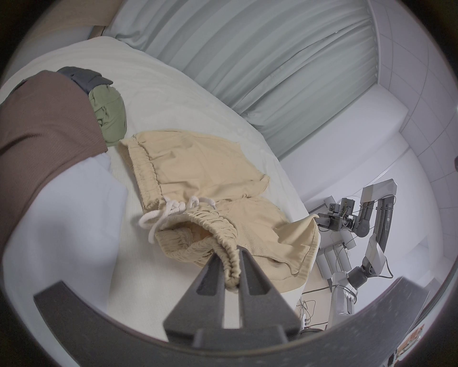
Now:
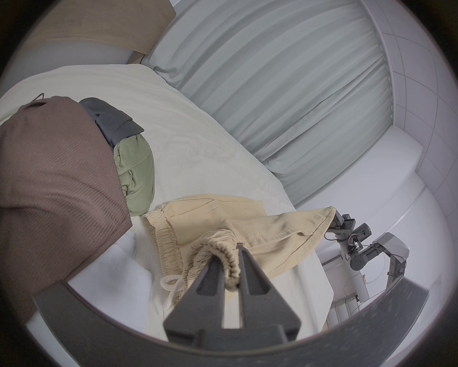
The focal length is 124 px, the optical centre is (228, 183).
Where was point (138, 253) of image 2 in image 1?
[114, 173]
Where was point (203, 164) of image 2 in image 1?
[173, 108]
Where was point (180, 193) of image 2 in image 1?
[152, 128]
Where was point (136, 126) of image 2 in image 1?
[106, 80]
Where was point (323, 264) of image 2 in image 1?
[309, 211]
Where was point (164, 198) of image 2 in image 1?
[136, 130]
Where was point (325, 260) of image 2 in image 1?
[311, 209]
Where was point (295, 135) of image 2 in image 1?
[273, 85]
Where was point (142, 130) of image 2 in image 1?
[111, 82]
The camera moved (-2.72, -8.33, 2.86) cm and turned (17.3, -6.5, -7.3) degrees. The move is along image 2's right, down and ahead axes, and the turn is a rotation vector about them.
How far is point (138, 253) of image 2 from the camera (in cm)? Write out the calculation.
Match in image 1: (114, 173)
Lens distortion: too large to triangulate
Estimated depth ≈ 12.9 cm
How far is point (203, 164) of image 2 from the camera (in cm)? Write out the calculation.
Match in image 1: (173, 108)
Lens distortion: too large to triangulate
Estimated depth ≈ 39.1 cm
